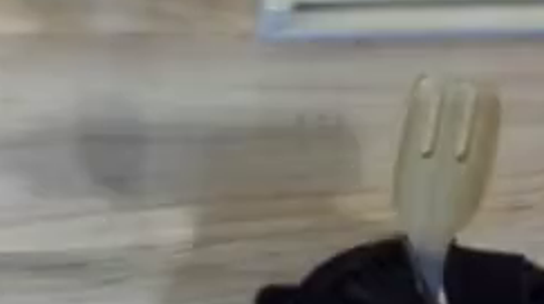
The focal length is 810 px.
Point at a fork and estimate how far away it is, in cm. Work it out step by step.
Location: (446, 175)
Opposite edges: (391, 191), (477, 207)
Size in the image = sqrt((477 - 391)**2 + (207 - 191)**2) = 87 px
Actual size ~ 2.0 cm
Distance from the camera = focal length * actual size / size in the image = 810 * 2.0 / 87 = 18.6 cm
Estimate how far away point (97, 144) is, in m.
0.345
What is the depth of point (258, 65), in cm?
35.4
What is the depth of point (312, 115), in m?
0.356
